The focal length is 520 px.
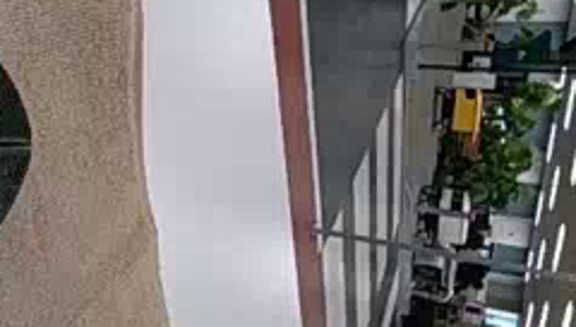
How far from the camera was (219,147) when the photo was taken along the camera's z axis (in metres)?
0.411

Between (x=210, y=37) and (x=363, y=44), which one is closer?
(x=210, y=37)

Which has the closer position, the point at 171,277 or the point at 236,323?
the point at 171,277

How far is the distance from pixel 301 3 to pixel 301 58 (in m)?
0.328

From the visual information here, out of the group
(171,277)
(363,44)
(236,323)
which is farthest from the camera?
(363,44)

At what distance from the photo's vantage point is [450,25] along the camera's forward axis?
9.019 m

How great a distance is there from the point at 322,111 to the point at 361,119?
112.1 cm

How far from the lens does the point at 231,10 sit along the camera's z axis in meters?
0.398

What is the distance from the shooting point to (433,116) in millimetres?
9192

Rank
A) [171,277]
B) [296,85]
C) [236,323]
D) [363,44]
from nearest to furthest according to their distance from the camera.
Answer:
[171,277]
[236,323]
[296,85]
[363,44]

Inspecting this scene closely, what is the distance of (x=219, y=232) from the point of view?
0.430m

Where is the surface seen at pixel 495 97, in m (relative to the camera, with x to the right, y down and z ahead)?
(4.230, -1.386, 11.516)

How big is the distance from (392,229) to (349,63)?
3.116 metres

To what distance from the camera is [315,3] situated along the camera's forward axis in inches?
131.68

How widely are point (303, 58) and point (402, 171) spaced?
13.565 feet

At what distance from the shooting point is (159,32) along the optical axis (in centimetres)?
31.6

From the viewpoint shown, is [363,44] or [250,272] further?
[363,44]

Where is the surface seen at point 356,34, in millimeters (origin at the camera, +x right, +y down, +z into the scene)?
(545, -1059, 4377)

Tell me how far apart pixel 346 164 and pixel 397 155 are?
2.291 meters

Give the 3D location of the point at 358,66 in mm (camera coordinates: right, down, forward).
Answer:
(582, -830, 4542)

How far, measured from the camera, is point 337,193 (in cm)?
431.8

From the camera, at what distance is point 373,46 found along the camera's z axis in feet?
16.284

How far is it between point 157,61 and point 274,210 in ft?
0.848
